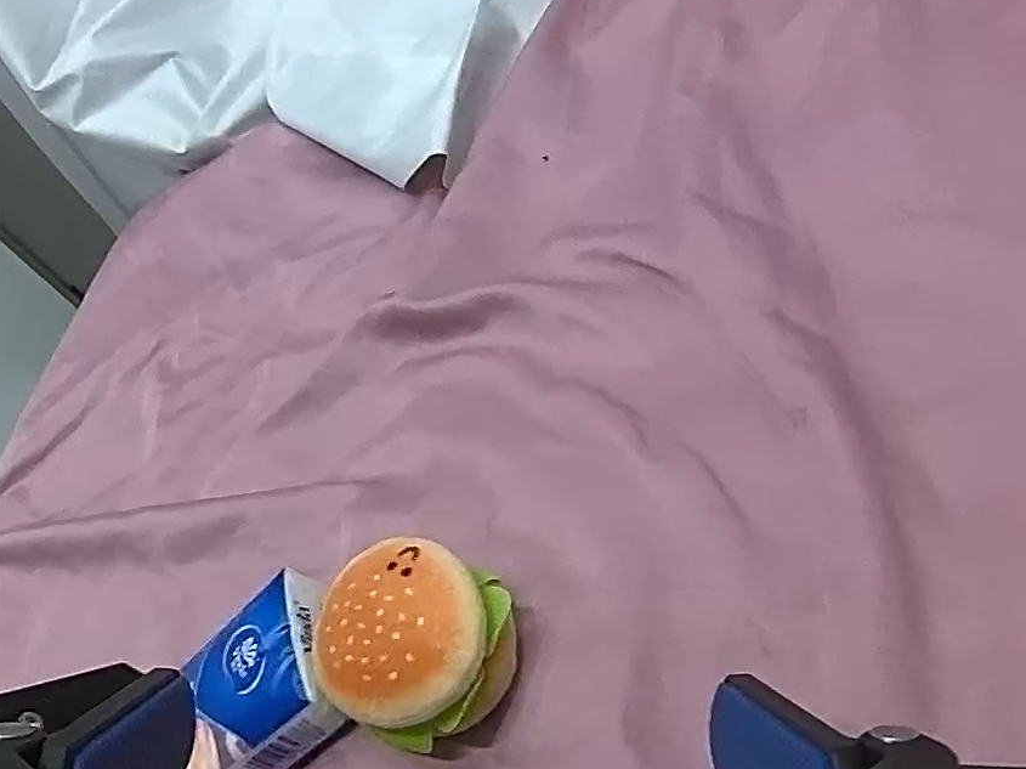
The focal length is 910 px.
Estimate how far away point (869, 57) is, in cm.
27.9
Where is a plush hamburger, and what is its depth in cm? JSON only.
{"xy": [413, 635], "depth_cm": 22.1}
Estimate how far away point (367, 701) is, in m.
0.222
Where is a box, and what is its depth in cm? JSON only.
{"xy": [265, 717], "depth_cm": 24.9}
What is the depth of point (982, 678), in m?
0.154
